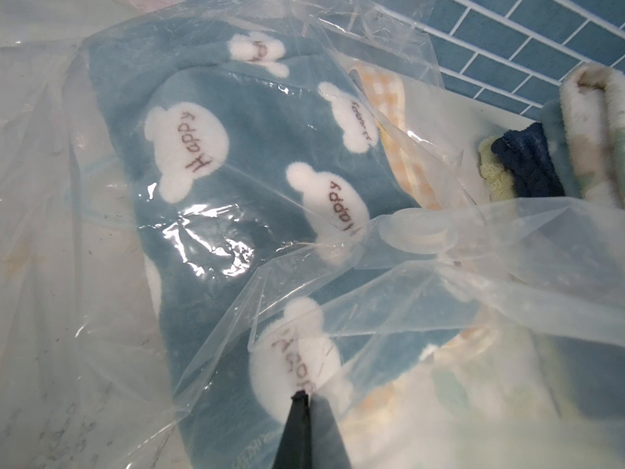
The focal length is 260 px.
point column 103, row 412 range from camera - 15.6cm
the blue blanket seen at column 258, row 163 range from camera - 17.5cm
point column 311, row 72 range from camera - 21.2cm
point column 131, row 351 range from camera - 17.1cm
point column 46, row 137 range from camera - 20.9cm
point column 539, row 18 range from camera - 37.7cm
